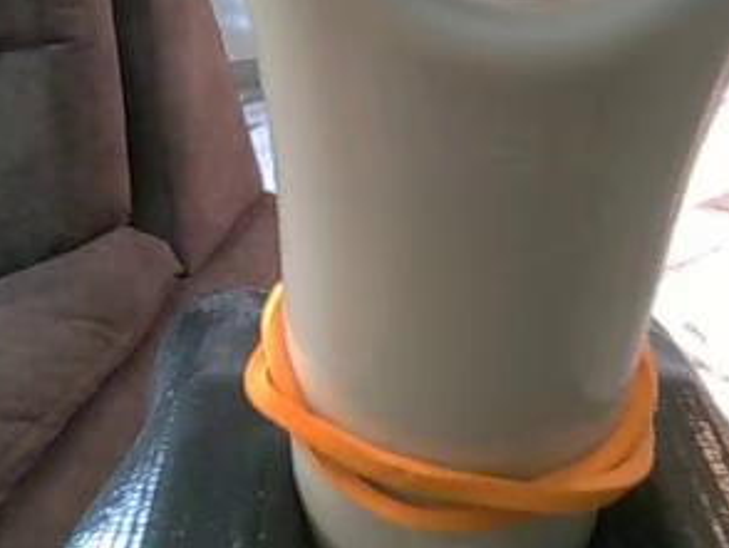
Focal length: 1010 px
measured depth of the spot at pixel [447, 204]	6.6 cm.
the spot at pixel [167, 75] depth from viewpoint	89.9 cm.
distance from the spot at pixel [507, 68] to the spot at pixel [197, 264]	86.6 cm.
